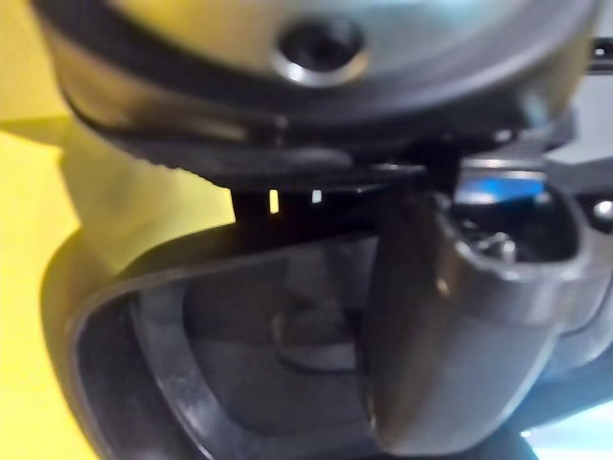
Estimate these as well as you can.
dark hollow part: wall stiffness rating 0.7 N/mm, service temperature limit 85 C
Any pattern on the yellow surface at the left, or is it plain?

It's plain yellow with no printed pattern, just some shadowing.

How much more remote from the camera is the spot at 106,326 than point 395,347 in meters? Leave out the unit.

0.041

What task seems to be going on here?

It's not clear from this blurry close-up, but it may be handling or positioning a dark plastic part.

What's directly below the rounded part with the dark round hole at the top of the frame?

A dark, hollow shell-like part with a raised rim sits below it in the frame.

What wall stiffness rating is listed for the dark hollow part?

The listed wall stiffness rating is 0.7 N/mm.

